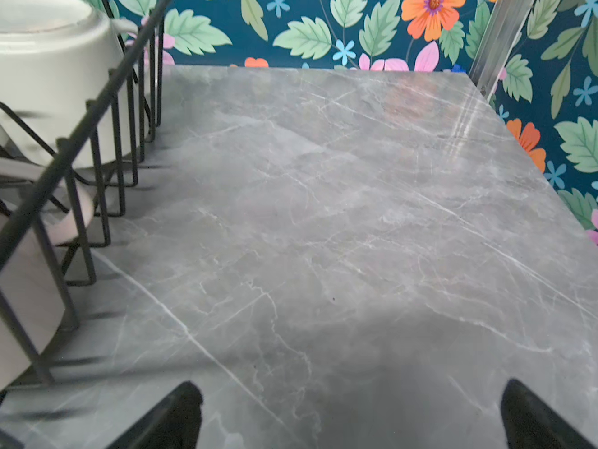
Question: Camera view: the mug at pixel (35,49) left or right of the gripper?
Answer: Should be left.

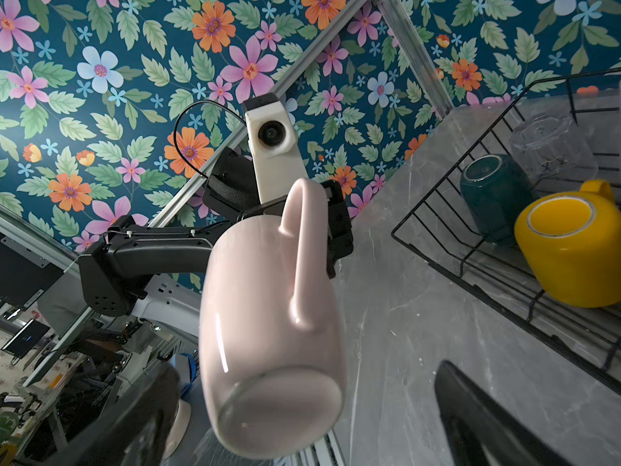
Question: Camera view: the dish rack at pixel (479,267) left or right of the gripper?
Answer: Should be right.

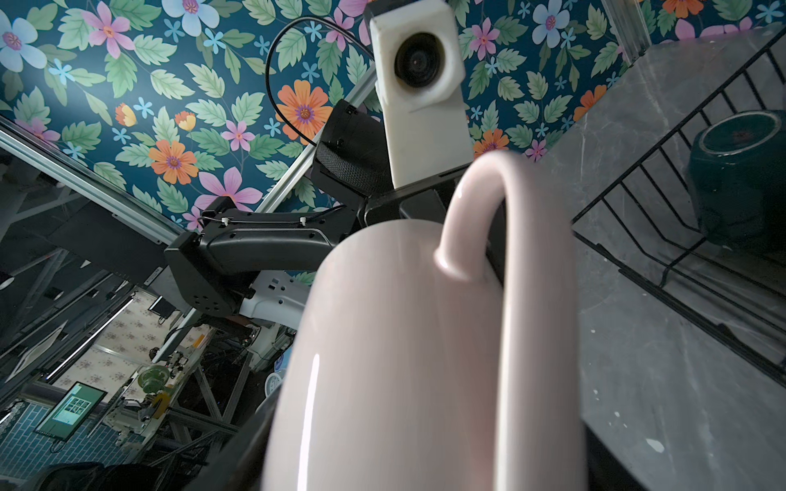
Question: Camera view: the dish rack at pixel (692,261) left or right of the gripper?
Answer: Should be right.

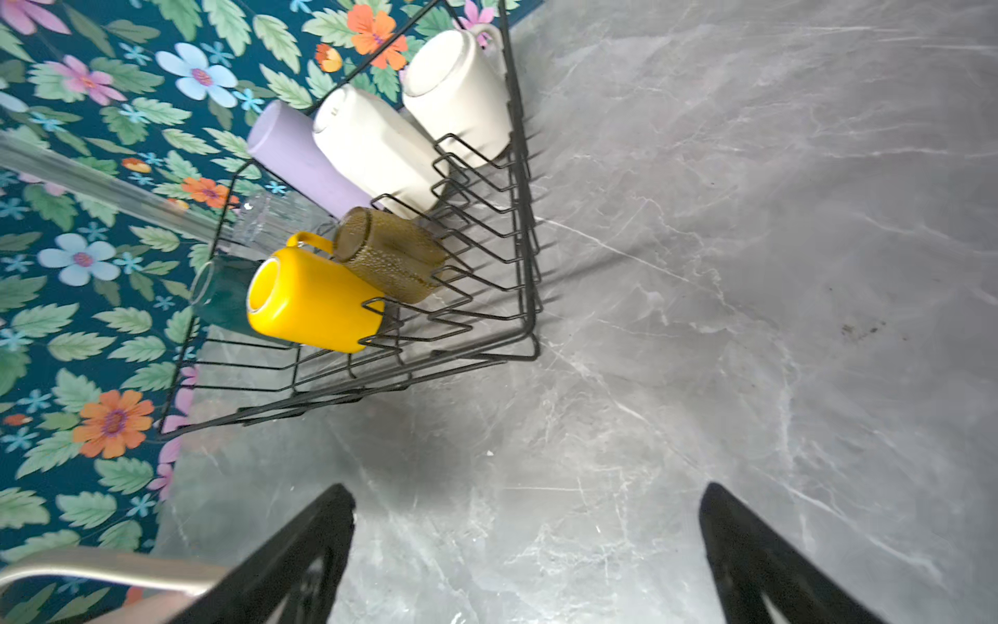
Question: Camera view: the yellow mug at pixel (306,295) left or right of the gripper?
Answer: Should be left.

